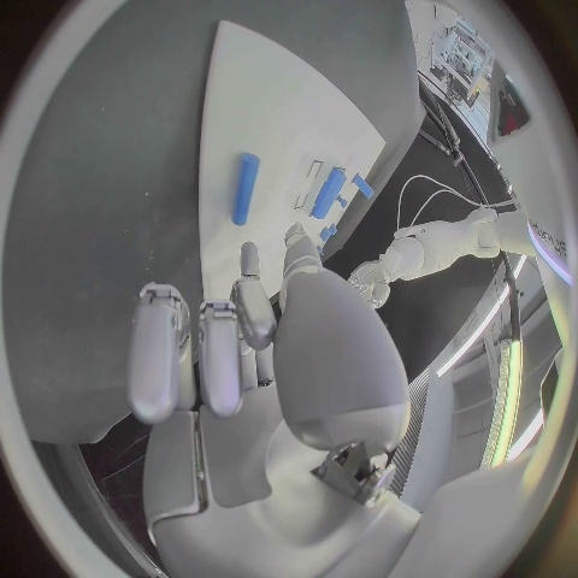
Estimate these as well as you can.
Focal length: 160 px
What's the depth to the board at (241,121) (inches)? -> 3.3 inches.
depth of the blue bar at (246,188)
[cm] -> 11.3 centimetres.
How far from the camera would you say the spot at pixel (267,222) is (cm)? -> 19.1 centimetres.
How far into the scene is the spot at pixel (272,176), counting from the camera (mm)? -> 143 millimetres.
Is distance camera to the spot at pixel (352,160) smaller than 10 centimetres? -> No.
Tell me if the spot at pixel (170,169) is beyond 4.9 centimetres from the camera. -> Yes.
